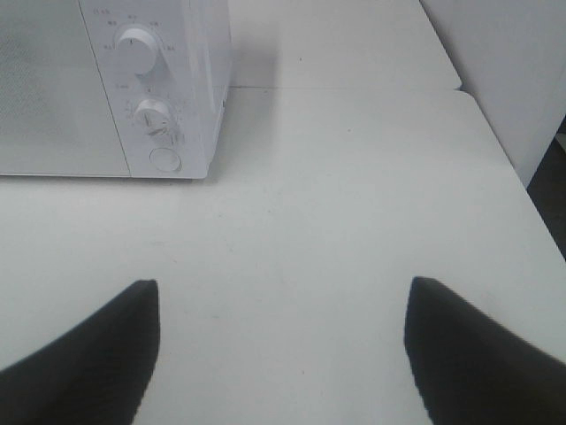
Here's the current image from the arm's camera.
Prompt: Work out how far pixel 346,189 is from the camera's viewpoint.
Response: 55.5 centimeters

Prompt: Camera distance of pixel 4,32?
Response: 41.3 centimeters

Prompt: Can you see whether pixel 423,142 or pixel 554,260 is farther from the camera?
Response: Pixel 423,142

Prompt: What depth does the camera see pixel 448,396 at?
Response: 9.7 centimeters

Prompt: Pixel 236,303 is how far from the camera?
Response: 43.5 centimeters

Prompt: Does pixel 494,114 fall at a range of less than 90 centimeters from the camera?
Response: Yes

